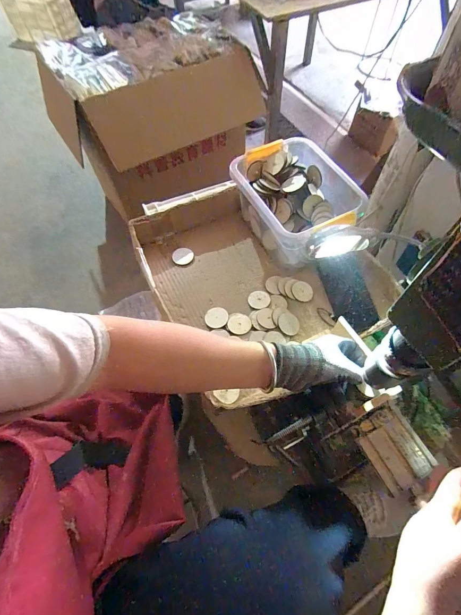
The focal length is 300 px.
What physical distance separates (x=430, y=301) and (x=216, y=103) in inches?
46.95

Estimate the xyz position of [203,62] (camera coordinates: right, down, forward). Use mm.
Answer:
(-88, -833, 1115)

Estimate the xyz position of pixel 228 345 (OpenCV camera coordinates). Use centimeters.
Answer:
(-0.1, 4.8, 35.4)

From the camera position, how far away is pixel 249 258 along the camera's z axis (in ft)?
2.092

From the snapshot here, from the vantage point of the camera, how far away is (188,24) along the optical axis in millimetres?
1283

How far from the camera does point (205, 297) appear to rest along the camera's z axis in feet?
1.930

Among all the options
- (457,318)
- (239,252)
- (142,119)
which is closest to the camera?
(457,318)

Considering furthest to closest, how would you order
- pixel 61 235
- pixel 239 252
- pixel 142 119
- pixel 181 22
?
pixel 61 235, pixel 181 22, pixel 142 119, pixel 239 252

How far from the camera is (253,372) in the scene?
1.182 ft

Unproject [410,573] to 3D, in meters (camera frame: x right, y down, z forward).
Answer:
(0.159, 0.236, 0.236)

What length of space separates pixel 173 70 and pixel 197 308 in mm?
960

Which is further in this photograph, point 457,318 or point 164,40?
point 164,40

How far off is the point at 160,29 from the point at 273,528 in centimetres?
160.7

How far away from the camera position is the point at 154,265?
0.642 m

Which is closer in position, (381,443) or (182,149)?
(381,443)

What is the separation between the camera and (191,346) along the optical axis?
33.8 cm

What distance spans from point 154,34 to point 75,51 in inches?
11.48

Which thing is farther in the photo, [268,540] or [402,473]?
[402,473]

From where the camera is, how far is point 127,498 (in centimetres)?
42.8

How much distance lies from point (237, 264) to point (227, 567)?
19.53 inches

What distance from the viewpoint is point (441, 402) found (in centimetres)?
69.1

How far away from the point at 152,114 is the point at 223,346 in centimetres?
112.2

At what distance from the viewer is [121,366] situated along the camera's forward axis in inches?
12.50
